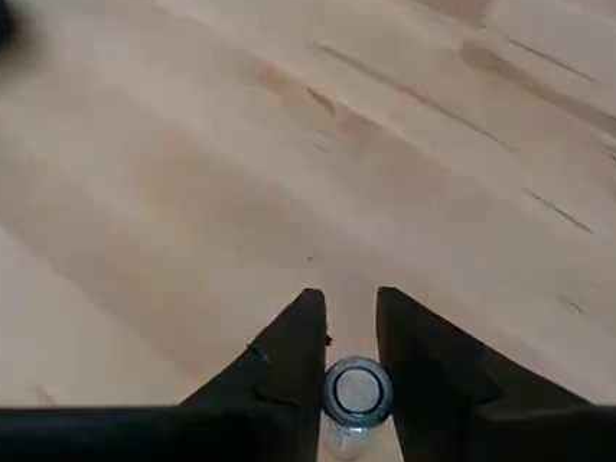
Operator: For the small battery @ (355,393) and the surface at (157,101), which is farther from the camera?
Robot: the surface at (157,101)
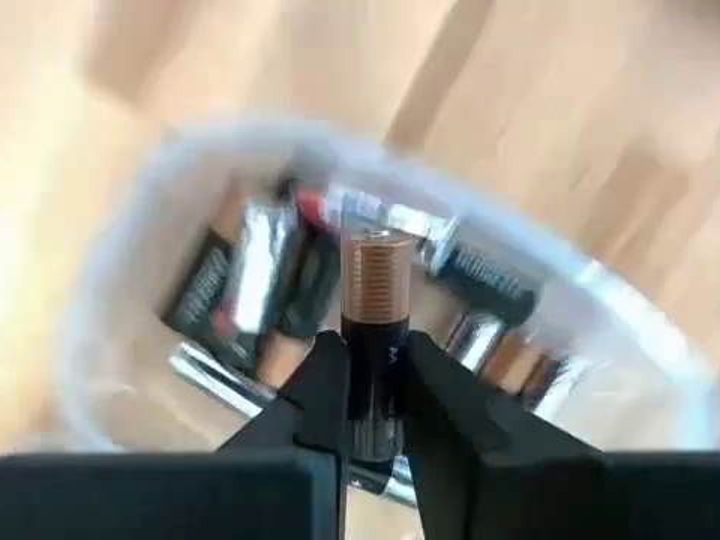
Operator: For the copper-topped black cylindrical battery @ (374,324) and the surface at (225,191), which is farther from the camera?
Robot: the surface at (225,191)
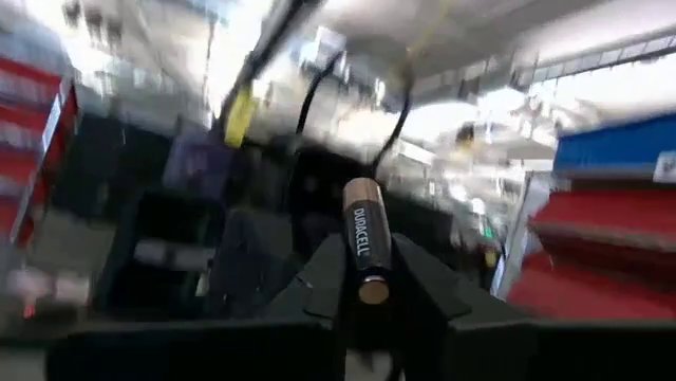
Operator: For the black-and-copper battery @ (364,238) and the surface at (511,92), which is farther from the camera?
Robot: the surface at (511,92)
